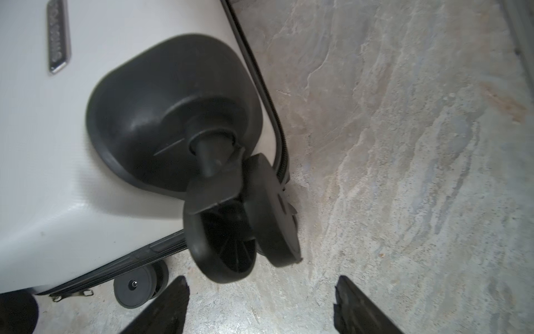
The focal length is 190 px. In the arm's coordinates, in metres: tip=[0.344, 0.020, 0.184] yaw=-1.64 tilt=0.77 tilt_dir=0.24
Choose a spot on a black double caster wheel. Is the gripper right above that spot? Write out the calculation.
Black double caster wheel: at (141, 284)
Where the gripper would land: (292, 250)
Gap right in the picture ~ -0.201 m
Gap up in the picture ~ -0.040 m
Picture right, in the arm's axes = (cos(yaw), sin(yaw)) = (cos(-1.64), sin(-1.64)) = (-0.069, -0.998)
Picture up, in the arm's axes = (-sin(yaw), cos(yaw)) = (0.998, -0.069)
Move = gap right * picture right + gap up * picture up = -0.201 * (-0.069, -0.998) + (-0.040) * (0.998, -0.069) = (-0.026, 0.203) m
Target = tip + move = (0.344, 0.020) + (-0.026, 0.203) = (0.318, 0.223) m
Distance to move = sqrt((-0.026)**2 + 0.203**2) = 0.205 m
Lined up (within 0.02 m)? 0.205 >= 0.02, so no
